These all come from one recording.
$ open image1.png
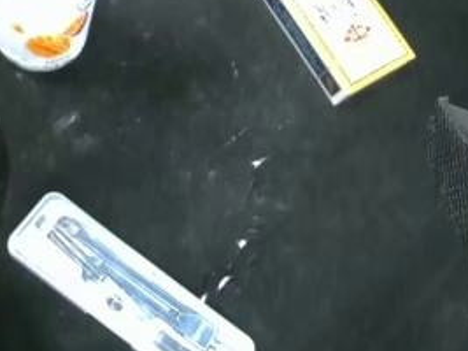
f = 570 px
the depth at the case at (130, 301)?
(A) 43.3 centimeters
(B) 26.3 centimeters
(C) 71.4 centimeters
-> (B) 26.3 centimeters
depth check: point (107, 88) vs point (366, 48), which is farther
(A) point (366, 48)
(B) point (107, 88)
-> (A) point (366, 48)
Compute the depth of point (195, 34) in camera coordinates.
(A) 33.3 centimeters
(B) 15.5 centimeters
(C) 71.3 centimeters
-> (A) 33.3 centimeters
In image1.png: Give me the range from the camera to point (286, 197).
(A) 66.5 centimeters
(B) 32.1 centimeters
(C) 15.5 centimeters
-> (B) 32.1 centimeters
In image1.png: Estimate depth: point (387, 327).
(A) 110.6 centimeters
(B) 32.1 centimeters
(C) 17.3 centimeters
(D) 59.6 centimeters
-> (B) 32.1 centimeters
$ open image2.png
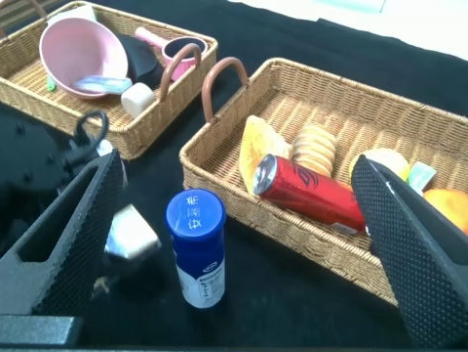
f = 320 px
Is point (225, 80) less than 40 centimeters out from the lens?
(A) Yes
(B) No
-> (B) No
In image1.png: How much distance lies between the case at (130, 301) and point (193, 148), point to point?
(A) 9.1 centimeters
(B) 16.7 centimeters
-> (A) 9.1 centimeters
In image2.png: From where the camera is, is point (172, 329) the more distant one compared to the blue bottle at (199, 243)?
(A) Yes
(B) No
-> (A) Yes
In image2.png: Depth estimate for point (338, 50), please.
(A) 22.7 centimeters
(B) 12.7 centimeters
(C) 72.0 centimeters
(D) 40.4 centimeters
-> (C) 72.0 centimeters
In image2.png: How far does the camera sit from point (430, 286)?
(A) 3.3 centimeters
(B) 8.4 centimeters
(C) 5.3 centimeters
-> (B) 8.4 centimeters
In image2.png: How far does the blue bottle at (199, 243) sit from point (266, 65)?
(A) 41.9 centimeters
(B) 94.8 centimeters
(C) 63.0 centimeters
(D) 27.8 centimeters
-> (A) 41.9 centimeters
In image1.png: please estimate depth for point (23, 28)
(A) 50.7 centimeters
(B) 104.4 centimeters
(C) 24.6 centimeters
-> (C) 24.6 centimeters
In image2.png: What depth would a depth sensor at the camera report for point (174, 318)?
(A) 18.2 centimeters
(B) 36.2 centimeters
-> (B) 36.2 centimeters
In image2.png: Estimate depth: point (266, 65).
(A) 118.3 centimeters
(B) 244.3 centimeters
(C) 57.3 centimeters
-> (C) 57.3 centimeters
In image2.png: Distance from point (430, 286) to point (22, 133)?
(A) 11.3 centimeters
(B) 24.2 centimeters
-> (B) 24.2 centimeters
